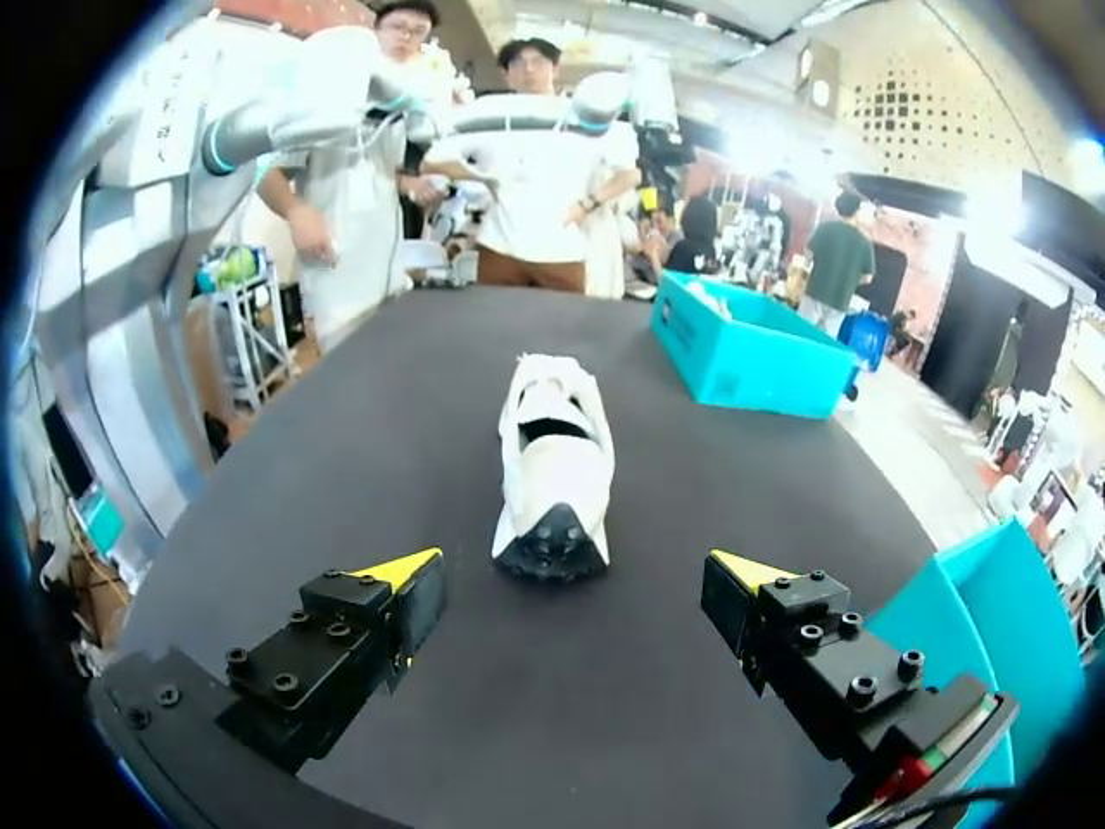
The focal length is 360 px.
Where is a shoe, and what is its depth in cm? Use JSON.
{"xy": [549, 525], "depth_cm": 22.8}
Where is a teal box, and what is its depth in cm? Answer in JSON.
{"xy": [762, 361], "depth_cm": 50.6}
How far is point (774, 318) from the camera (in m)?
0.769
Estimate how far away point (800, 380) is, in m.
0.527
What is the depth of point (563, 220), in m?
1.159
